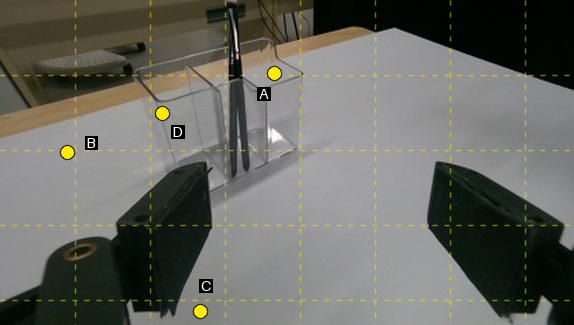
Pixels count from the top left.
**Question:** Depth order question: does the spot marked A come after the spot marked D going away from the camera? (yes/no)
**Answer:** Yes.

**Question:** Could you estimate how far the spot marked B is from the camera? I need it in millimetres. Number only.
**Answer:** 305

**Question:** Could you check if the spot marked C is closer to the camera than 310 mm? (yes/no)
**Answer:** Yes.

